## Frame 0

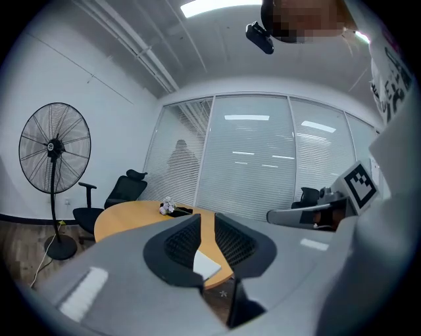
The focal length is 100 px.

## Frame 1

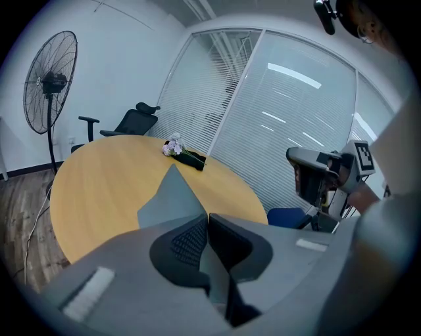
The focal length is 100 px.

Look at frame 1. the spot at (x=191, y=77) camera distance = 0.98 metres.
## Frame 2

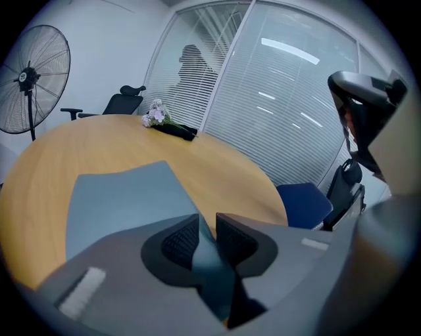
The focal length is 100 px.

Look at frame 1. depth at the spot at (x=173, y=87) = 1.12 metres.
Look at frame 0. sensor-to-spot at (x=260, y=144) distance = 1.08 metres.
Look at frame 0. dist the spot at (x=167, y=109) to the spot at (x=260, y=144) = 1.84 metres.
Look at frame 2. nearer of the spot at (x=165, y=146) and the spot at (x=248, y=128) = The spot at (x=165, y=146).
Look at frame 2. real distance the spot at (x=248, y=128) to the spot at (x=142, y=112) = 1.38 metres.
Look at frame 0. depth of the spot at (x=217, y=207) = 1.09 metres.
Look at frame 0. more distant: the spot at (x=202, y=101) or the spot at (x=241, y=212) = The spot at (x=202, y=101).
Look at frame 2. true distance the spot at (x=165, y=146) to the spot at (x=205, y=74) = 0.83 metres.
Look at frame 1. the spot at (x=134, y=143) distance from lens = 0.52 metres.
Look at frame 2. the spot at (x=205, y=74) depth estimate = 0.69 metres.
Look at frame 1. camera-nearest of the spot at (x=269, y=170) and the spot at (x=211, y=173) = The spot at (x=211, y=173).
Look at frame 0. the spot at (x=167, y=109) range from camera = 1.77 metres.
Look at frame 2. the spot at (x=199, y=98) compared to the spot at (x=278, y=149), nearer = The spot at (x=278, y=149).
